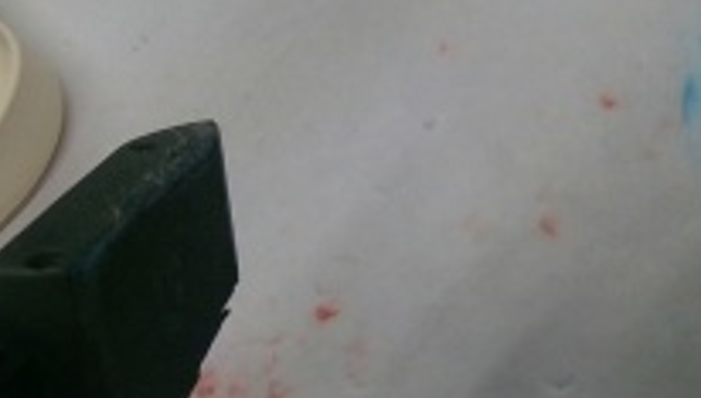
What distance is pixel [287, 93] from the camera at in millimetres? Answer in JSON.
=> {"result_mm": 179}
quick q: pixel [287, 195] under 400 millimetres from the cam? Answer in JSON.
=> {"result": true}
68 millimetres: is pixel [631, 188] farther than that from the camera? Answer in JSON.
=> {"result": true}
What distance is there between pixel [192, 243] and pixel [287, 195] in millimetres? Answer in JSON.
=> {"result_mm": 66}
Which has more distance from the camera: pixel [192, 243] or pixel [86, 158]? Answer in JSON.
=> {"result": "pixel [86, 158]"}
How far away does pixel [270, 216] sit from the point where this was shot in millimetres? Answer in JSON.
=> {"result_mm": 162}
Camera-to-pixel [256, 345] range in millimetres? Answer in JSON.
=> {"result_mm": 147}
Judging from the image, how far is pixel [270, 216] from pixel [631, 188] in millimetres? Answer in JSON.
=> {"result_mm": 75}
